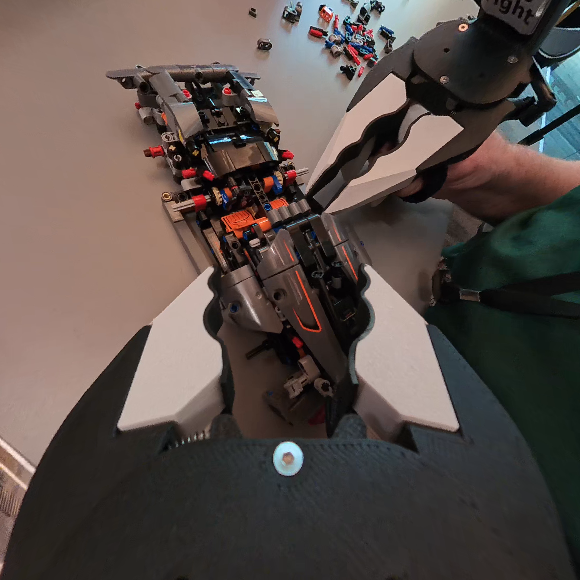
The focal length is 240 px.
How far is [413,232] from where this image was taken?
0.925 ft

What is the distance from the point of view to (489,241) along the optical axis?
0.782 feet

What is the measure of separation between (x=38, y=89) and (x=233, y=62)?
16.3cm

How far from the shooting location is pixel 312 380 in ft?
0.502

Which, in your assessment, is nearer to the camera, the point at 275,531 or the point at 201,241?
the point at 275,531

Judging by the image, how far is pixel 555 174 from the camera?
233mm

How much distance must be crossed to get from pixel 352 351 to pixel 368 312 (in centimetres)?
2.4

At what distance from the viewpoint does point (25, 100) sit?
0.166 metres

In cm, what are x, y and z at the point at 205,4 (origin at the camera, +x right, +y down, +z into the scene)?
(-8.4, -28.5, 24.3)

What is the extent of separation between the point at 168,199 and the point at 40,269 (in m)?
0.088

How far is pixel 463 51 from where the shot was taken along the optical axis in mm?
161

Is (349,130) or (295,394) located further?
(349,130)

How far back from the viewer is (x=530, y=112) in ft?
1.405

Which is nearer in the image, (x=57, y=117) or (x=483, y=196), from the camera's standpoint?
(x=57, y=117)

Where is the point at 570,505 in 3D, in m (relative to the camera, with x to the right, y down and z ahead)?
(0.162, 0.125, 0.141)

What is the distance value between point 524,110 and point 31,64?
650 mm

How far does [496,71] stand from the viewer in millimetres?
156

